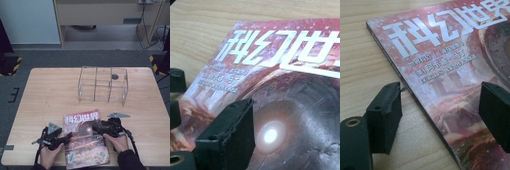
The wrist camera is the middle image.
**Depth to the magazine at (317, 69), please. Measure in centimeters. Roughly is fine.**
14

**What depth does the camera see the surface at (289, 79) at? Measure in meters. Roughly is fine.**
0.16

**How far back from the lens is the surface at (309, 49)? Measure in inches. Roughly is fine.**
6

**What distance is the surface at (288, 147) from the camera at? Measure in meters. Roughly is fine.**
0.12

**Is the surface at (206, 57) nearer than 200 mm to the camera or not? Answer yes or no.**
No.

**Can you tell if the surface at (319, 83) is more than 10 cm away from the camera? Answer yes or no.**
Yes.

